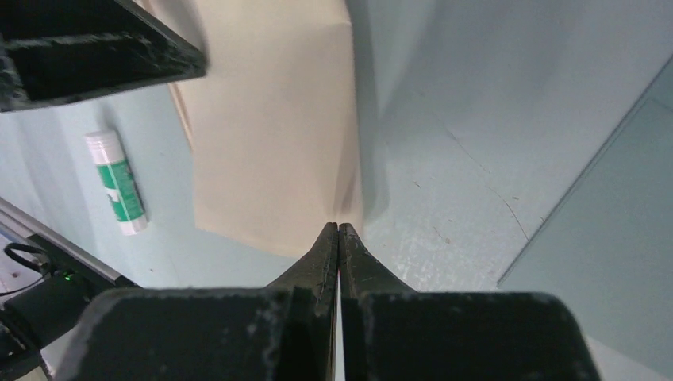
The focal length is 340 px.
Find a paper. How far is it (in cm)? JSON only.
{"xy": [270, 107], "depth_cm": 17.2}
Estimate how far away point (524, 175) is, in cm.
13.4
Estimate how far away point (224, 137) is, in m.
0.198
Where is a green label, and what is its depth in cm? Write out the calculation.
Location: (115, 172)
Edges: (112, 164), (132, 219)
Apparent size = sqrt((132 - 112)^2 + (219 - 164)^2) = 59 px
Physical size ≈ 4.5 cm
Distance = focal length * physical size / apparent size = 340 * 4.5 / 59 = 25.9 cm
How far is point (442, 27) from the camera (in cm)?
12.6
